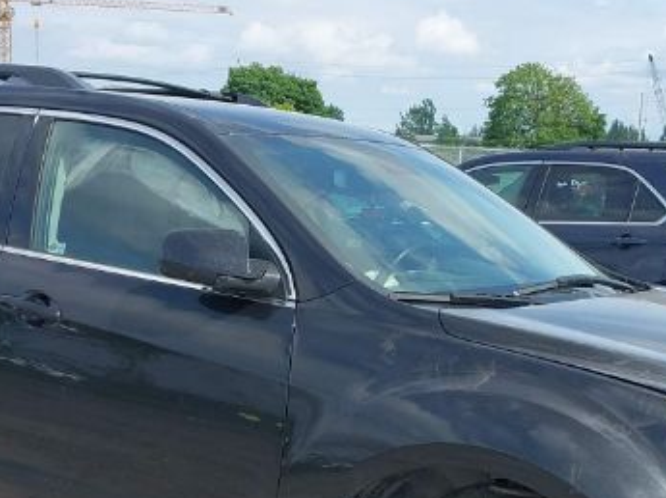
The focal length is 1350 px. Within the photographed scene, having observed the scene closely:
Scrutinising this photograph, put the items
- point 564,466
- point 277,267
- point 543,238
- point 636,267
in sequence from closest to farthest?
point 564,466 → point 277,267 → point 543,238 → point 636,267

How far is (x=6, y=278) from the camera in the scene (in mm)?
4359

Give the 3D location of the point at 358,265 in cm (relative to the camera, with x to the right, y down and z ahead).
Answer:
(7, 5, 390)

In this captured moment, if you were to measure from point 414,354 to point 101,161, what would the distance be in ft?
4.58

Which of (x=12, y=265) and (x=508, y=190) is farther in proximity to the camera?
(x=508, y=190)

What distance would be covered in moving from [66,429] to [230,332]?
672mm

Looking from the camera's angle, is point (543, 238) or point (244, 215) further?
point (543, 238)

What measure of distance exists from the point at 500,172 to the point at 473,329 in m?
6.48

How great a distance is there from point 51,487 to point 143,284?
0.72 metres

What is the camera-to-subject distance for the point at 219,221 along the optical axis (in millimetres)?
4098

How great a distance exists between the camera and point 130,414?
3985 mm

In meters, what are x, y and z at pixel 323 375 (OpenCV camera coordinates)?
(-0.03, 0.35, 3.67)

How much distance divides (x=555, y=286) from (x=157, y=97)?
1.49m

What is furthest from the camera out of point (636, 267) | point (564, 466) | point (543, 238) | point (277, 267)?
point (636, 267)

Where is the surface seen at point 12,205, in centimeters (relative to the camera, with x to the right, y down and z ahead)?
(-106, -14, 452)

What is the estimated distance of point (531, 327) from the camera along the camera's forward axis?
3.60 meters

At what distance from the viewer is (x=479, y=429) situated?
11.1 feet

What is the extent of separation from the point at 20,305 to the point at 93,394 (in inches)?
16.9

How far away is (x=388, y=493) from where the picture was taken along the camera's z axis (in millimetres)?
3678

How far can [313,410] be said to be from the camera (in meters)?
3.65

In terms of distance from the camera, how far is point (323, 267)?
3.85 metres

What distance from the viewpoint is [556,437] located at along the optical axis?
3286mm

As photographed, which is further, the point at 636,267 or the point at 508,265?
the point at 636,267
